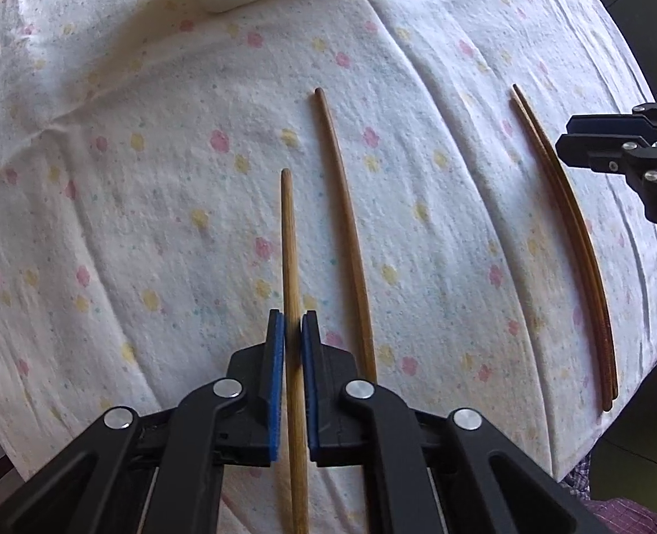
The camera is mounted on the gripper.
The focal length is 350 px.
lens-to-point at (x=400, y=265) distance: 15.0 cm.
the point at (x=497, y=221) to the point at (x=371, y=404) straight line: 12.2 cm.
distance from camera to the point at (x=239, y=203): 13.8 cm.
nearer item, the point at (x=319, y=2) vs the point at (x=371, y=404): The point at (x=371, y=404).
